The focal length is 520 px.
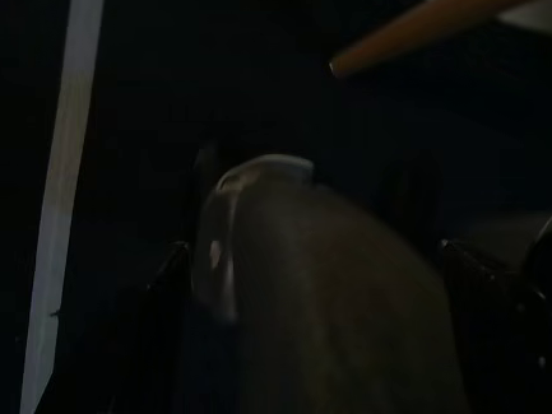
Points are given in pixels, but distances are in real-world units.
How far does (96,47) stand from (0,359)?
37.7cm

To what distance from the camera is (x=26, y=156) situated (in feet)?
1.918

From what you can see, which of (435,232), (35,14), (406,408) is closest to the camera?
(406,408)

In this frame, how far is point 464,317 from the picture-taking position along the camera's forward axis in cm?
9.6

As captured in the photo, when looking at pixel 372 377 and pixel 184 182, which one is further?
pixel 184 182

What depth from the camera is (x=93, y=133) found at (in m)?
0.596

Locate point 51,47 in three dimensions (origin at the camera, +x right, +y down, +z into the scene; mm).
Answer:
(-247, -176, 575)

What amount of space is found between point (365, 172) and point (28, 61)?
412 mm

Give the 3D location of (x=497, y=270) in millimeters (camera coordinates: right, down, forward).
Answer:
(39, 11, 90)

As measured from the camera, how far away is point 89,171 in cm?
60.1

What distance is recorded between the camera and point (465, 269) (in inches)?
3.81

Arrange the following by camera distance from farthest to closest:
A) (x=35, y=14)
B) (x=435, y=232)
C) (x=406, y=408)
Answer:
(x=435, y=232), (x=35, y=14), (x=406, y=408)

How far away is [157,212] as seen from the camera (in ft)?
2.041

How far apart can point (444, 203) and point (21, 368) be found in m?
0.569

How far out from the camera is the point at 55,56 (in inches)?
22.72

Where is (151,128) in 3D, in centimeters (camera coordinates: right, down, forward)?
(-14.5, -9.2, 60.8)

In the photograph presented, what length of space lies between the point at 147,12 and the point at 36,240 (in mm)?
290

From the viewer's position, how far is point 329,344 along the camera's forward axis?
0.370ft

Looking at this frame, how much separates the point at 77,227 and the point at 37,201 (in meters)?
0.051

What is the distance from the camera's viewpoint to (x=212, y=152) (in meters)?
0.624

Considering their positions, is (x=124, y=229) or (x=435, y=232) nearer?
(x=124, y=229)

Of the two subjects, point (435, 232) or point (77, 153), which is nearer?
point (77, 153)

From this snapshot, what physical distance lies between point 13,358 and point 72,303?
0.302ft
